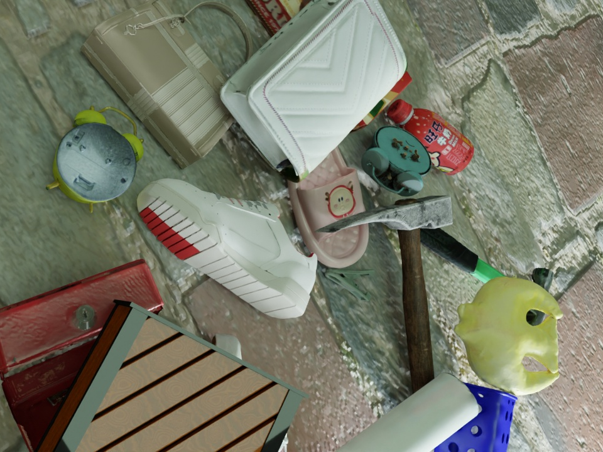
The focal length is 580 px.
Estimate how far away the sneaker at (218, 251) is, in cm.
67.0
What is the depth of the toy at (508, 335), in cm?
81.6
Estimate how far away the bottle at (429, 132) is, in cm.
83.2
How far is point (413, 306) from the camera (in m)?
0.740
